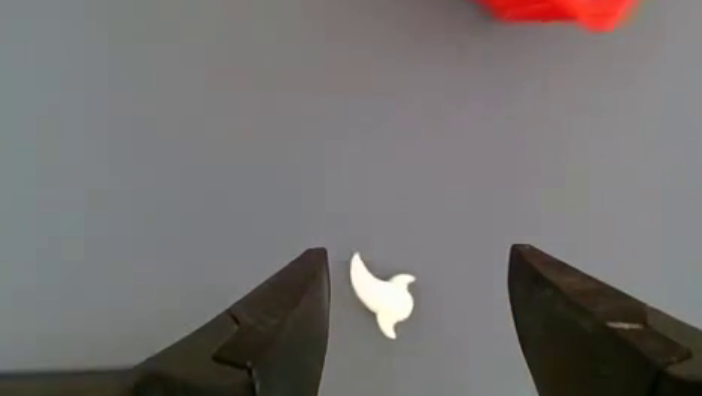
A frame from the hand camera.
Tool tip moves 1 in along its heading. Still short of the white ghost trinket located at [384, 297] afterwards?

Yes

